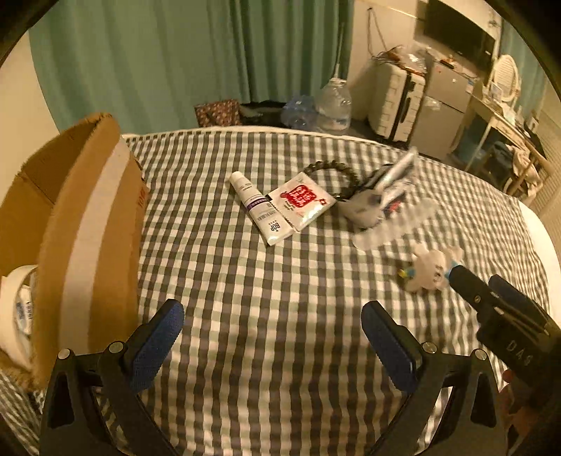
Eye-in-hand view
Seen from the camera, the spot at pixel (125, 85) lies at a depth of 0.49 metres.
Seen from the camera, the spot at pixel (386, 251) lies at a depth of 0.22 metres.
Seen from the camera, the spot at pixel (249, 148) lies at a depth of 0.30 metres.
Seen from the camera, the spot at pixel (281, 102) lies at a depth of 1.63 metres.
Seen from the camera, the spot at pixel (104, 189) lies at a depth of 0.15 metres.
Seen from the camera, the spot at pixel (195, 125) lies at a depth of 1.09 metres.
The depth at the spot at pixel (230, 63) is 1.23 metres.
